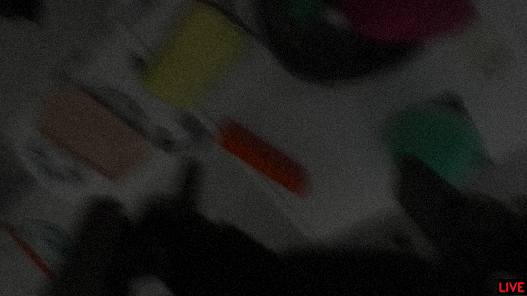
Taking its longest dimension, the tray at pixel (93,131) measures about 9.0 in.
